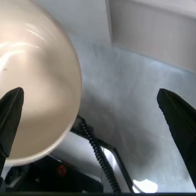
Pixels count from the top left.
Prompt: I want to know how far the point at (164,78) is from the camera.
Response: 0.761 m

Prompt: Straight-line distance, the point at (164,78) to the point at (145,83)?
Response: 0.078 m

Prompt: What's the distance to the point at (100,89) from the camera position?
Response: 0.780 m

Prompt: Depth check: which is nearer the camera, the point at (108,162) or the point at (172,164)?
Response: The point at (108,162)

